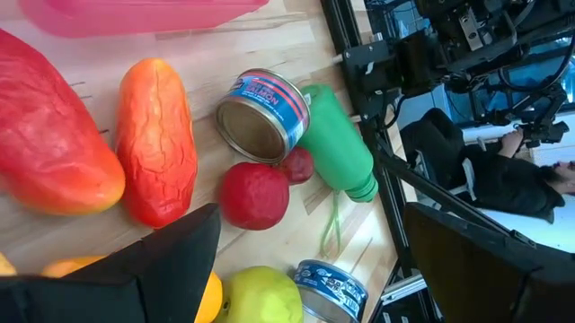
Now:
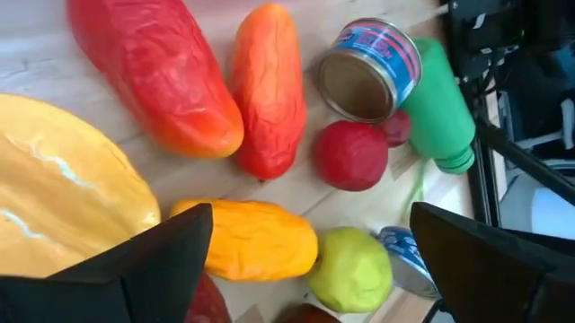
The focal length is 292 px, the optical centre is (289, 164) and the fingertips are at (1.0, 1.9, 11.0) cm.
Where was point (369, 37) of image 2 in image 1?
[257, 85]
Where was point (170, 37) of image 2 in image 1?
[25, 93]
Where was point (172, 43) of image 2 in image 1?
[28, 99]
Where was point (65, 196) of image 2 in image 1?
out of view
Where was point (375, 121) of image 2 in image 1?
[275, 161]
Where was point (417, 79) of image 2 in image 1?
[306, 121]
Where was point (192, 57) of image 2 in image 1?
[55, 112]
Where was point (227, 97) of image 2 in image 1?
[103, 149]
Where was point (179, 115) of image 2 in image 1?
[40, 172]
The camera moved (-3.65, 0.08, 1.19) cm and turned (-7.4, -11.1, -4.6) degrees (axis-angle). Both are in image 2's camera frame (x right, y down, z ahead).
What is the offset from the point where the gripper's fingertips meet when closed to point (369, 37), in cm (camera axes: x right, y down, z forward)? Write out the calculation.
Same point in image 1: (257, 85)
Lens distortion: small
With the camera's turn undone = (257, 85) rotated by (7.4, 11.1, 4.6) degrees = (322, 43)
Parallax in x = 322 − 369 = -47 px
Pixels from centre = 322 − 289 = 33 px
Depth = (focal length × move right − pixels from centre × move ahead) / parallax = (292 × (-3.65) − 33 × 1.19) / (-47) = (-1065.8 − 39.27) / (-47) = -1105.07 / (-47) = 23.5 cm
Right of the camera = (x − centre x) × depth / focal length = (369 − 289) × 23.5 / 292 = 6.4 cm
Down from the camera = (y − centre y) × depth / focal length = (37 − 164) × 23.5 / 292 = -10.2 cm
From the fingertips = (right, down, depth) − fingertips = (6.4, -10.2, 23.5) − (1.0, 1.9, 11.0) = (5.4, -12.1, 12.5) cm
Between the fingers? no
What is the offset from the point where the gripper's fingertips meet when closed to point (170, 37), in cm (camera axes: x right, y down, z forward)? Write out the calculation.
Same point in image 1: (25, 93)
Lens distortion: small
With the camera's turn undone = (25, 93) rotated by (7.4, 11.1, 4.6) degrees = (112, 47)
Parallax in x = 112 − 170 = -58 px
Pixels from centre = 112 − 289 = -177 px
Depth = (focal length × move right − pixels from centre × move ahead) / parallax = (292 × (-3.65) − (-177) × 1.19) / (-58) = (-1065.8 − (-210.63)) / (-58) = -855.17 / (-58) = 14.7 cm
Right of the camera = (x − centre x) × depth / focal length = (170 − 289) × 14.7 / 292 = -6.0 cm
Down from the camera = (y − centre y) × depth / focal length = (37 − 164) × 14.7 / 292 = -6.4 cm
From the fingertips = (right, down, depth) − fingertips = (-6.0, -6.4, 14.7) − (1.0, 1.9, 11.0) = (-7.0, -8.3, 3.7) cm
Between the fingers? no
